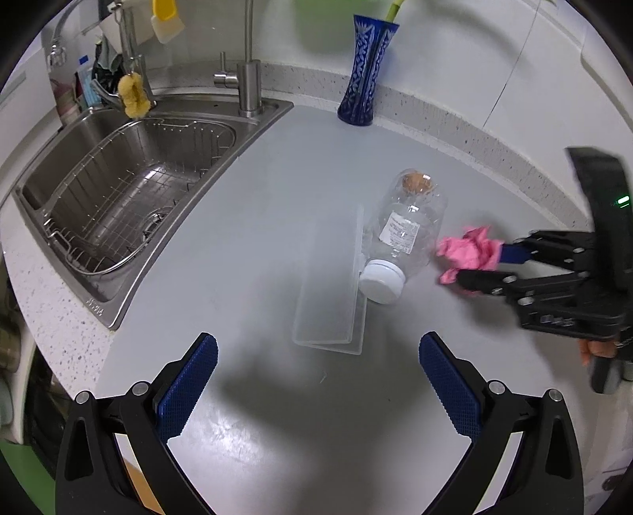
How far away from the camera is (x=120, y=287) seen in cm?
16.6

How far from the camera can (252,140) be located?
0.901 feet

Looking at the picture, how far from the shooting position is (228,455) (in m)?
0.12

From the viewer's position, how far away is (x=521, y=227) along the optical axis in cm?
27.2

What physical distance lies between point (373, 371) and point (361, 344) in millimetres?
23

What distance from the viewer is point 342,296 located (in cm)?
19.3

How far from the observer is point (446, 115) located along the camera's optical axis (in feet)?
0.97

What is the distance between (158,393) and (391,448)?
6.42 inches

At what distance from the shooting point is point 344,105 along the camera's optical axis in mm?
300

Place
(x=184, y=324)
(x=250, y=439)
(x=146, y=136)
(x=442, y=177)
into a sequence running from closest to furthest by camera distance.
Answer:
(x=250, y=439), (x=184, y=324), (x=442, y=177), (x=146, y=136)

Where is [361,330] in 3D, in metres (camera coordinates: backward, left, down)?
(-0.182, -0.032, 0.048)

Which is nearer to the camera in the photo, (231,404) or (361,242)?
(231,404)

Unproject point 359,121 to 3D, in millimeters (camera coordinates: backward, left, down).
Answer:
(-311, -59, -217)

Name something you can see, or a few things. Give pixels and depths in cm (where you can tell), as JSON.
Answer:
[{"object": "grey tabletop", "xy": [277, 190], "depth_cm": 23.8}, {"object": "yellow sponge", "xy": [135, 95]}, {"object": "white cap", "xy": [382, 283], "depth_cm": 15.6}, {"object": "clear flat plastic tray", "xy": [330, 293]}, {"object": "blue patterned vase", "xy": [366, 75], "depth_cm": 24.8}, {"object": "steel sink", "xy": [119, 190], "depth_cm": 35.9}]

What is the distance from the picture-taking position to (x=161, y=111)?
0.33 meters

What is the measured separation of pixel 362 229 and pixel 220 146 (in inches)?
10.08

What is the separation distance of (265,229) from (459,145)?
14.00 inches

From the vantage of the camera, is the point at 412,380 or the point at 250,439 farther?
the point at 412,380
